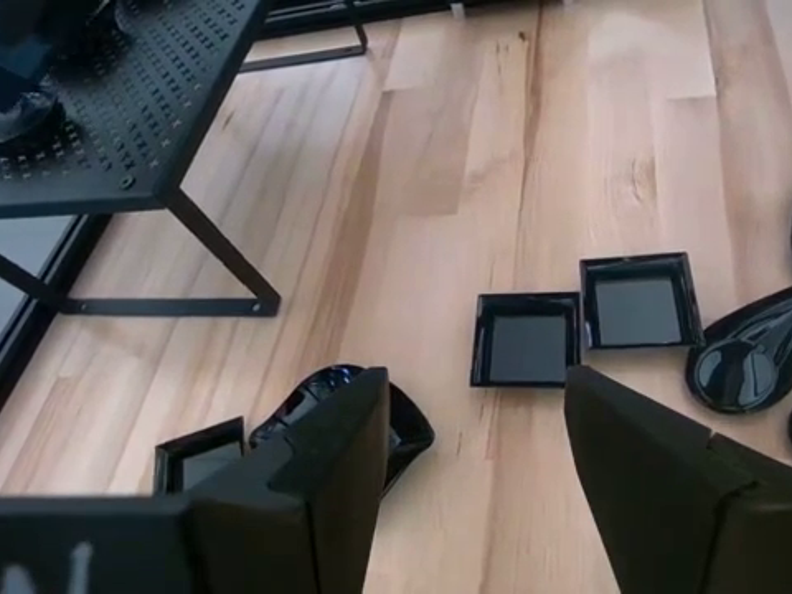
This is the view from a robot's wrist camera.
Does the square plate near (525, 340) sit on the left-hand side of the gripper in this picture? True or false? False.
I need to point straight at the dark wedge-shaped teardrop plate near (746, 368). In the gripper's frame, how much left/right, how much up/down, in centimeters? 15.4 cm right, 7.2 cm down.
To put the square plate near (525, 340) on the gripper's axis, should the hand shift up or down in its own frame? Down.
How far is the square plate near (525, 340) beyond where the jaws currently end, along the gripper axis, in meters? Around 0.200 m.
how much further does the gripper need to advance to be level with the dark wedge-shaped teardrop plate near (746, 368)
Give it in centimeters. Around 15.4 cm.
